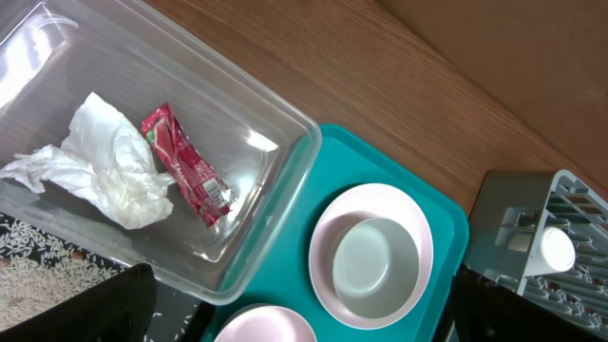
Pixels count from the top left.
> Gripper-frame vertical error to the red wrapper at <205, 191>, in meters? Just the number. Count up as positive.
-0.087
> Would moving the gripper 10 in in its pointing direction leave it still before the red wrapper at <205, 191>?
No
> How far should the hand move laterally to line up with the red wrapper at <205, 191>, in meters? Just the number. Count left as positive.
0.104
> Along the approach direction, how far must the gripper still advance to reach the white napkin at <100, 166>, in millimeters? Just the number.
187
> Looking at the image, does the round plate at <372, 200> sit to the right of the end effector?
Yes
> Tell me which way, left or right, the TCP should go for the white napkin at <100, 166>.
left
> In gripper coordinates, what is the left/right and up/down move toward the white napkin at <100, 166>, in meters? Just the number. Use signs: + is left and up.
(0.191, -0.049)
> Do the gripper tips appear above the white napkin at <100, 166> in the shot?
No
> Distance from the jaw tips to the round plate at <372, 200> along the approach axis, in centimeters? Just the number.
28.6
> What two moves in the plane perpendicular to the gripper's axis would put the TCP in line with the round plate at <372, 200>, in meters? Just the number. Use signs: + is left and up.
(-0.090, -0.145)
